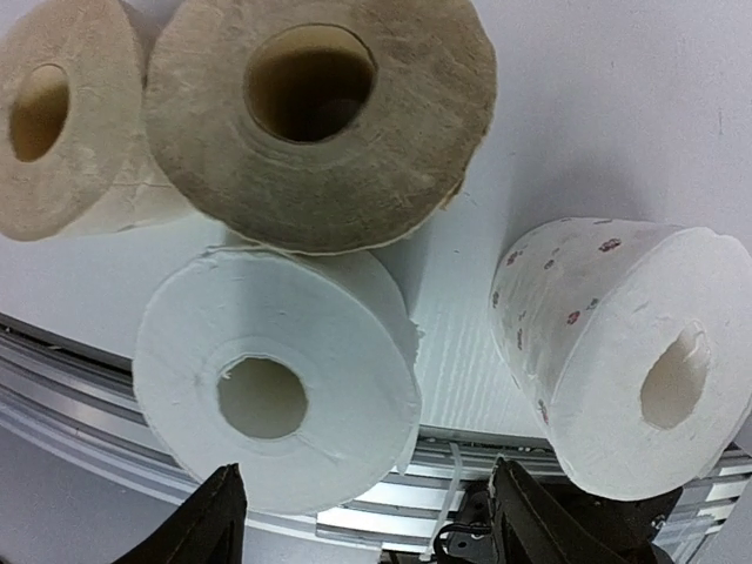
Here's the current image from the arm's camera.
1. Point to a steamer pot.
Not in frame
2. How much space is there between your fingertips and the white roll at pixel column 276, row 382 in centimeters? Number only.
6.2
